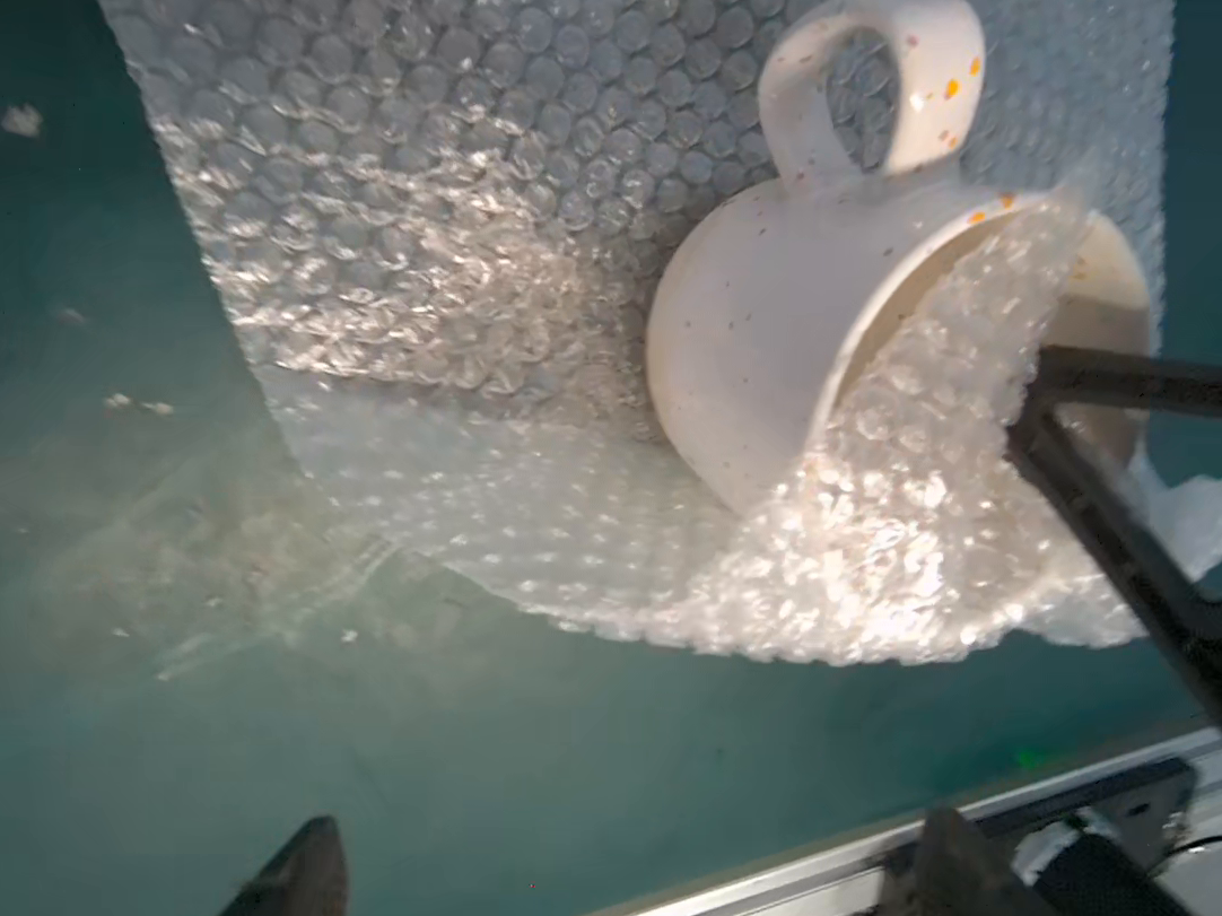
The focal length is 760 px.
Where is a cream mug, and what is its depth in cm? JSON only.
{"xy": [797, 275], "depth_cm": 15.9}
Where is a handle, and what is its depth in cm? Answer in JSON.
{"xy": [918, 16], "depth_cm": 14.1}
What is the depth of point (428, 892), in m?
0.27
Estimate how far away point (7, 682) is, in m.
0.20
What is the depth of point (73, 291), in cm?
17.2
